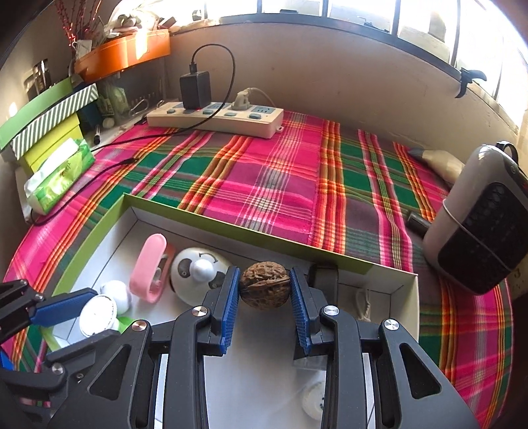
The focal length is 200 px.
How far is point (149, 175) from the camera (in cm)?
22.2
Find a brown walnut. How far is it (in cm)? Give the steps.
Position in the image: (266, 285)
Edges: (263, 261), (267, 308)
Size in the image = sqrt((267 - 263)^2 + (308 - 261)^2) = 47 px
Actual size: about 2.7 cm
Depth = focal length * actual size / size in the image = 200 * 2.7 / 47 = 11.5 cm
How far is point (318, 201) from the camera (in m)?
0.20
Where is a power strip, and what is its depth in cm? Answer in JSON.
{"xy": [215, 120], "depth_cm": 28.2}
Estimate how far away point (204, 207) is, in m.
0.19
